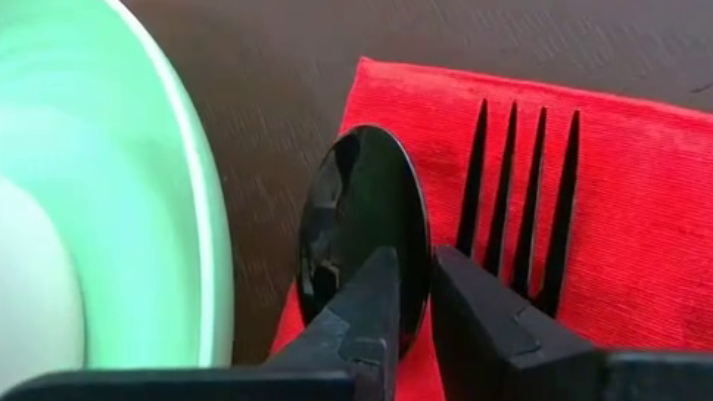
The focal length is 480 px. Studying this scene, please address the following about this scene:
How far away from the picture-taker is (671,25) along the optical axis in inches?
4.54

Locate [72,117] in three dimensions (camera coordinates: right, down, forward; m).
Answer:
(-0.110, -0.032, 0.185)

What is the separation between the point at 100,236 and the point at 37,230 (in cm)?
2.2

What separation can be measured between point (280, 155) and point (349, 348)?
0.102 meters

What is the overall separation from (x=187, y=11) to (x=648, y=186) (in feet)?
0.545

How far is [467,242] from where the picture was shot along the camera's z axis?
0.117 m

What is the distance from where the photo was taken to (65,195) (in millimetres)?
184

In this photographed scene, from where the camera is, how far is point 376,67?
135mm

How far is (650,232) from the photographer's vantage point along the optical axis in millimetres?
100

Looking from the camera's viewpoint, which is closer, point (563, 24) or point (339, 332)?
point (339, 332)

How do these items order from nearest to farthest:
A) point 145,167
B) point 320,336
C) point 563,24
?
point 320,336
point 563,24
point 145,167

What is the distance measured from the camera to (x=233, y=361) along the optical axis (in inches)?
5.90

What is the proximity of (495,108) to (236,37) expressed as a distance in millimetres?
100

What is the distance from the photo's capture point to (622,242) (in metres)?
0.102

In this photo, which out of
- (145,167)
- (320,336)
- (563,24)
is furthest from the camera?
(145,167)

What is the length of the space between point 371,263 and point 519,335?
0.035 m

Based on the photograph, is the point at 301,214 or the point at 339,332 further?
the point at 301,214

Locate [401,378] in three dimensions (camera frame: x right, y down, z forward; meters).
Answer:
(0.011, 0.045, 0.122)

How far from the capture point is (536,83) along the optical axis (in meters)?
0.114

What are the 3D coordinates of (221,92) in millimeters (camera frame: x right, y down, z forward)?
(-48, -39, 168)

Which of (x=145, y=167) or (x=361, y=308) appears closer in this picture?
(x=361, y=308)

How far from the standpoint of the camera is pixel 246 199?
15.7 cm

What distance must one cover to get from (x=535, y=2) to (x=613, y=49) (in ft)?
0.082
